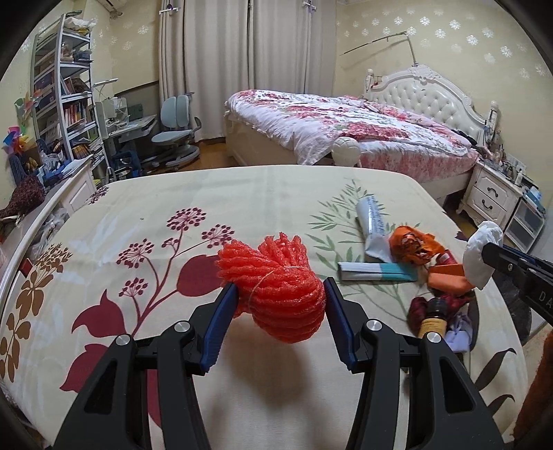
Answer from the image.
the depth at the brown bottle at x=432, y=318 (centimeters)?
Roughly 12.7 cm from the viewpoint.
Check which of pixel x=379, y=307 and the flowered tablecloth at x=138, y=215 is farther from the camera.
Probably the flowered tablecloth at x=138, y=215.
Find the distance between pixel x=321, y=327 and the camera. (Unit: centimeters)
Its depth is about 16.1 cm.
